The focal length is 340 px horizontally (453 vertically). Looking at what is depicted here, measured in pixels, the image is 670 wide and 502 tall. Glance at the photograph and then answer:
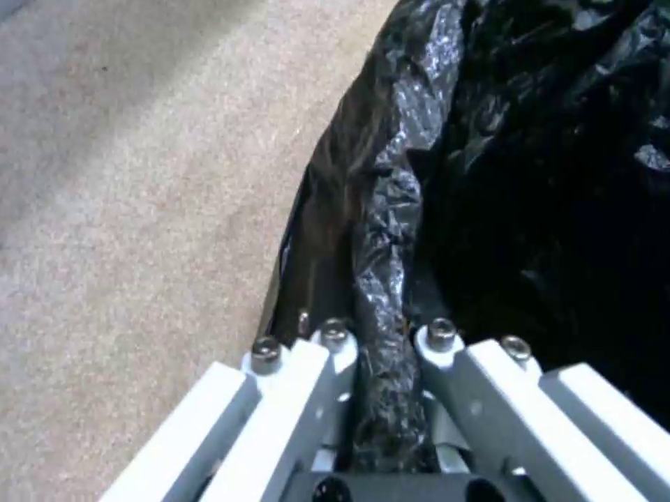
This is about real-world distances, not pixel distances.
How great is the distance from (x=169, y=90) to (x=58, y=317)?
0.606 feet

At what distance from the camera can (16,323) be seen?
276 millimetres

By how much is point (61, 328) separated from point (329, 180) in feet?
0.911

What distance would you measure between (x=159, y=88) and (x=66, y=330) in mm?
188

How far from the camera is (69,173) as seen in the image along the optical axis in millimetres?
311

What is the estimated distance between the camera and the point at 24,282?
0.934ft

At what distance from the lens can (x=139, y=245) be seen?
0.302 metres

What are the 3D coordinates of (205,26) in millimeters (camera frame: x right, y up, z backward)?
(-139, 180, -366)

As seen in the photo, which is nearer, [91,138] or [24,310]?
[24,310]

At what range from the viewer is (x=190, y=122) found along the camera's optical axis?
334mm

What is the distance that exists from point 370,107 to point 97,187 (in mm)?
293

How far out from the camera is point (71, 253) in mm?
294

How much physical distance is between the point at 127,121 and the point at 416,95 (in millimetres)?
314

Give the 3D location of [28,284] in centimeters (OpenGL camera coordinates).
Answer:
(-25.8, -2.2, -28.5)

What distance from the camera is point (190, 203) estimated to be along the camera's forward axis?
316 mm

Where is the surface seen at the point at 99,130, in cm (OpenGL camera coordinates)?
(-22.5, 8.6, -32.3)

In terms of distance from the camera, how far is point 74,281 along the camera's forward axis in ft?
0.950

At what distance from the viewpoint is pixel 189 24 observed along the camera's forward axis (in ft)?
1.193

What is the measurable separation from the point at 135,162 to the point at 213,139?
0.073m
